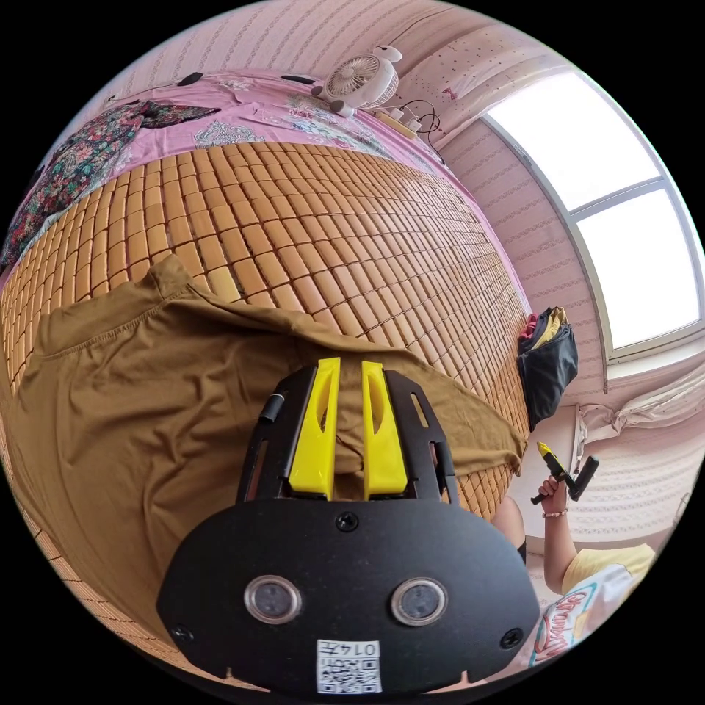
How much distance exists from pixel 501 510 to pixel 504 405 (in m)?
0.300

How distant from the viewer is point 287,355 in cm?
19.3

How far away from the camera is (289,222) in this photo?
0.230m

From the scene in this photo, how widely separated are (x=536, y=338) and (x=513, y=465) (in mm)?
417

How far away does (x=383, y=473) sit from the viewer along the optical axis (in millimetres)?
65

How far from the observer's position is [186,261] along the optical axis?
0.159 meters

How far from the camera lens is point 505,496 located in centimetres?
40.7

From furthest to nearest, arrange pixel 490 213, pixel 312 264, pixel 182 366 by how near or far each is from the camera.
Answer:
pixel 490 213, pixel 312 264, pixel 182 366

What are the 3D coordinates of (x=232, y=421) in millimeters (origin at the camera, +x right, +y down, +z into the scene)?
(-108, 53, 157)

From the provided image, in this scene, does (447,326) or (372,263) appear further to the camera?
(447,326)

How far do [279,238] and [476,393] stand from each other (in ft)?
1.357

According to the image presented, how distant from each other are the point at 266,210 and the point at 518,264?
1.727 metres

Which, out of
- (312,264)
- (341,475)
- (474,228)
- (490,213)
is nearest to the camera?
(341,475)

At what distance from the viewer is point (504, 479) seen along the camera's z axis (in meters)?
0.383

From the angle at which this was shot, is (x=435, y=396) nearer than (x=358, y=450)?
No

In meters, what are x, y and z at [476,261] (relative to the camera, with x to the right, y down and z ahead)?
(0.355, -0.290, 0.507)

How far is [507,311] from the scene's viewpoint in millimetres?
564

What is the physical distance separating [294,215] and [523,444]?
75.9cm

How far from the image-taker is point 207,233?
17.3 centimetres

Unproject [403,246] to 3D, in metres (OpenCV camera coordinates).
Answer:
(0.087, -0.207, 0.337)

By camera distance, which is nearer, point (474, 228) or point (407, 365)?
point (407, 365)

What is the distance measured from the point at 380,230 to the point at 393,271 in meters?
0.085

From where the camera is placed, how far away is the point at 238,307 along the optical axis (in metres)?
0.159
